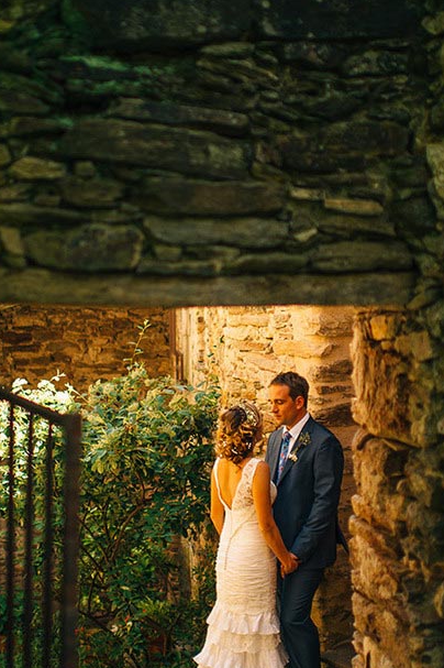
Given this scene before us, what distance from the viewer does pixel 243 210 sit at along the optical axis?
9.58ft

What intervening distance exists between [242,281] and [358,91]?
71 cm

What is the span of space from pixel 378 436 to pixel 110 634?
3.02 metres

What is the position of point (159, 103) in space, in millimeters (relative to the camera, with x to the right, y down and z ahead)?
(-185, -683, 2844)

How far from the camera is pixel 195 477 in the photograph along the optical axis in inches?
236

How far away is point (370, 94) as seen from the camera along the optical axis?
3.04 metres

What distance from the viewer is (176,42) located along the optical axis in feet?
9.38

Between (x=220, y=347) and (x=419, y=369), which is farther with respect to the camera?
(x=220, y=347)

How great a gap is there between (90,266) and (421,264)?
106 centimetres

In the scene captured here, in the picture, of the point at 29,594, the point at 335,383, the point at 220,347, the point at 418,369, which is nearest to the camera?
the point at 29,594

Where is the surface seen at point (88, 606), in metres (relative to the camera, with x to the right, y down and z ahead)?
(-0.82, 1.67, 5.92)

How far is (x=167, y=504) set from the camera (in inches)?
234

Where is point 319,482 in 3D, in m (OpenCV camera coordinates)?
(0.50, 0.77, 5.06)

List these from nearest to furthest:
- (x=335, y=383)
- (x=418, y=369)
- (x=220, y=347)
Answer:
(x=418, y=369), (x=335, y=383), (x=220, y=347)

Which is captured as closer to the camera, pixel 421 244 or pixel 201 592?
pixel 421 244

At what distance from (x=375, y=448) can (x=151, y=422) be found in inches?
108

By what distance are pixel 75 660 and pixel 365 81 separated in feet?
6.30

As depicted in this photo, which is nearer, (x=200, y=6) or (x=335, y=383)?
(x=200, y=6)

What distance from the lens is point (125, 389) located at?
20.7ft

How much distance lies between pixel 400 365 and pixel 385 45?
105 cm

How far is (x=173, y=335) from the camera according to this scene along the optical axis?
10264mm

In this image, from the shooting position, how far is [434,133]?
10.1 feet

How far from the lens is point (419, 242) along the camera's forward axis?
309 cm
